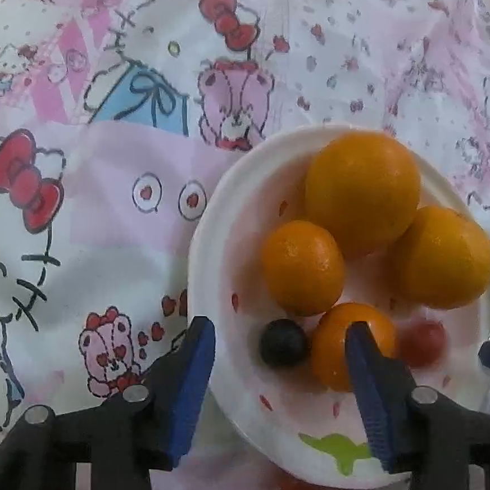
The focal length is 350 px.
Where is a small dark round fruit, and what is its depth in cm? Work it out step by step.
Pixel: (281, 345)
Endpoints: (259, 346), (307, 339)
Apparent size = sqrt((307 - 259)**2 + (346 - 339)**2) = 49 px
Real size ~ 2.2 cm
Depth = focal length * real size / apparent size = 350 * 2.2 / 49 = 15.7 cm
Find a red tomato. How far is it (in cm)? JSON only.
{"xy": [421, 340], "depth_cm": 17.1}
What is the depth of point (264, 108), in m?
0.18
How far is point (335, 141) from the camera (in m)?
0.16
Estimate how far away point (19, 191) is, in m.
0.12
